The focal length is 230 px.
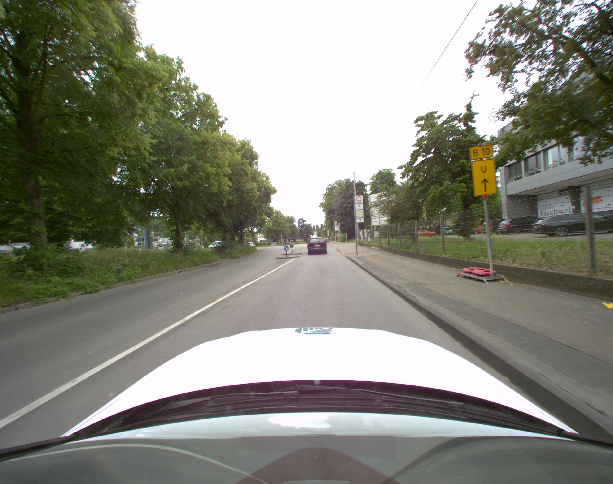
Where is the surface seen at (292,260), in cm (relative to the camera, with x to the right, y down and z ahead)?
(-131, 141, 1635)

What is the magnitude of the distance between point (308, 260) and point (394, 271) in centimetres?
762

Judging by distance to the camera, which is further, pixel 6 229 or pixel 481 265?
pixel 6 229

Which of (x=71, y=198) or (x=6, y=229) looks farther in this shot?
(x=6, y=229)

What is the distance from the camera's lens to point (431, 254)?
997 centimetres

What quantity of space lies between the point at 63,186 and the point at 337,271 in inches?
503

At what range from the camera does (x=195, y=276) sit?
36.1ft

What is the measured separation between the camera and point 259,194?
81.8ft

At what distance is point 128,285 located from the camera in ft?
30.7

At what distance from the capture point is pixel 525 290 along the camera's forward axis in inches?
192

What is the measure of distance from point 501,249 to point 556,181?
874 inches

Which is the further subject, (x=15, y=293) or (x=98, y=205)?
(x=98, y=205)

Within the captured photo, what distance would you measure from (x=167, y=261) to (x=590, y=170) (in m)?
31.2

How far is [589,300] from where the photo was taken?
394cm

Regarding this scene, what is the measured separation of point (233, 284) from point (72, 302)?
14.7 feet

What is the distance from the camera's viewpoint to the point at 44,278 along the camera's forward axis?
7.38 m

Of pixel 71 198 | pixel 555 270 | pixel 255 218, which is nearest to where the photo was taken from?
pixel 555 270

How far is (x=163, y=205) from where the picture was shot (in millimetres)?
14429

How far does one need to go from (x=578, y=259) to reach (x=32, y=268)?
50.0ft

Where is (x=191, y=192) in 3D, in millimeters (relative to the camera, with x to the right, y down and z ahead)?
(-9039, -3620, 17427)

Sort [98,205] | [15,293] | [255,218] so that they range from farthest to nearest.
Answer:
[255,218], [98,205], [15,293]

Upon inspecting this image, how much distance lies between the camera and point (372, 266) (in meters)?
10.8

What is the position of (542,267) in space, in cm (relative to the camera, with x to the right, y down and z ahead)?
(521, 60, 515)
